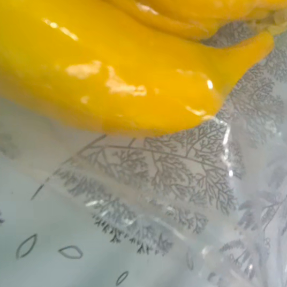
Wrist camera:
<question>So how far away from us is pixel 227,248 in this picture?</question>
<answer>14.9 centimetres.</answer>
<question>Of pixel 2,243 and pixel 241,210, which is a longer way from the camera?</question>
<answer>Pixel 241,210.</answer>
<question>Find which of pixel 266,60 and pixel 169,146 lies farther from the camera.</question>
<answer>Pixel 266,60.</answer>
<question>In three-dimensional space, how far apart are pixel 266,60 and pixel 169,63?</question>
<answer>9.9 centimetres.</answer>
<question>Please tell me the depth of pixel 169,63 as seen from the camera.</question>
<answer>9.9 centimetres.</answer>
